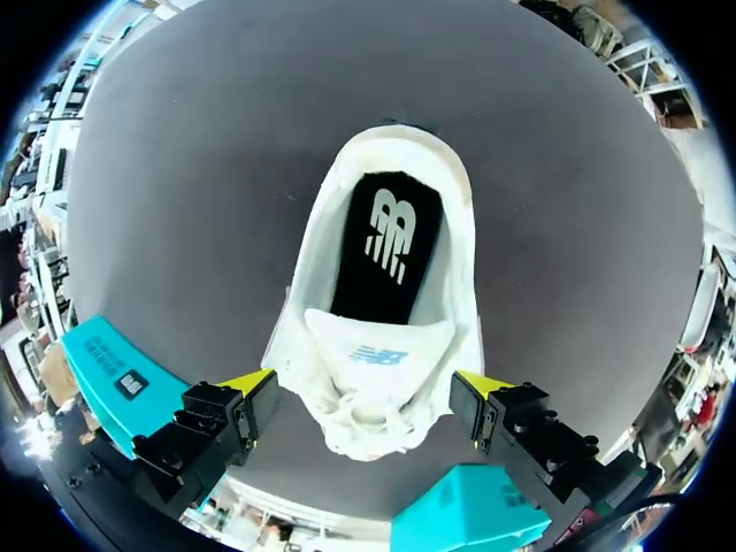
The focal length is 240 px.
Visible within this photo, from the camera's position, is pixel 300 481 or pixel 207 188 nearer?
pixel 207 188

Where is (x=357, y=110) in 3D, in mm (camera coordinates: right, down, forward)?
(-7, -144, 168)

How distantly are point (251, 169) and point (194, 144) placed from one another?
93mm

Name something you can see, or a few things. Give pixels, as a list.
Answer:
- white shoe (459, 289)

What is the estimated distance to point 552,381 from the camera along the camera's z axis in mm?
220

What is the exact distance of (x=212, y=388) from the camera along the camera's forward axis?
2.64 inches

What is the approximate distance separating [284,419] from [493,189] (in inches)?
13.76

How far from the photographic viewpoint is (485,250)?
190 mm

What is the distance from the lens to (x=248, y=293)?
0.224 m

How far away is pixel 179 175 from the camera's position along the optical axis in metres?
0.195

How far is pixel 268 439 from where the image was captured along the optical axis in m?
0.292

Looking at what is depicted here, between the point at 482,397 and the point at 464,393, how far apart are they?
16 millimetres

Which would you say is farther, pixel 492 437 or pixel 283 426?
pixel 283 426

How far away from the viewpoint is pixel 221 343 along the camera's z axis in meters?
0.247

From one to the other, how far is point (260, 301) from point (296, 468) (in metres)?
0.308

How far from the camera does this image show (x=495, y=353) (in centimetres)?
21.6

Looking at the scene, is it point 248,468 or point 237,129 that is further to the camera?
point 248,468

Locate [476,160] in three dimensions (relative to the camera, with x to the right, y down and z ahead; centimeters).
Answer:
(9.3, -10.2, 17.0)
